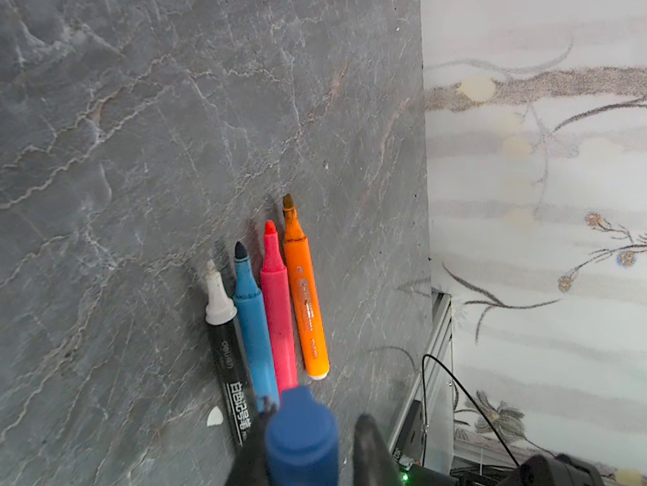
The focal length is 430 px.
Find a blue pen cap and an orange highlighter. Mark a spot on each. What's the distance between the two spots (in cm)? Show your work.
Blue pen cap: pixel (302, 431), depth ~ 6.8 cm
Orange highlighter: pixel (298, 256), depth ~ 25.1 cm
Offset across the image ~ 0.8 cm
Depth offset = 25.1 - 6.8 = 18.3 cm
Total distance = sqrt(offset across the image**2 + depth offset**2) = sqrt(0.8**2 + 18.3**2) = 18.3 cm
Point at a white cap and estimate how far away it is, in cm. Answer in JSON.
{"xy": [222, 309], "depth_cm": 19.3}
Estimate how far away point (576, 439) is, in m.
0.682
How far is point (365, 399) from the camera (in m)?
0.393
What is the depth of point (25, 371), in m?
0.130
